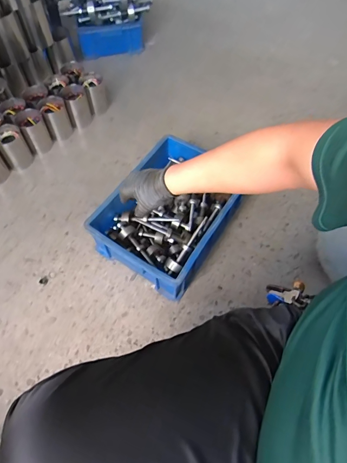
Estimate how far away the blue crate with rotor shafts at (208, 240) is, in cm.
93.1
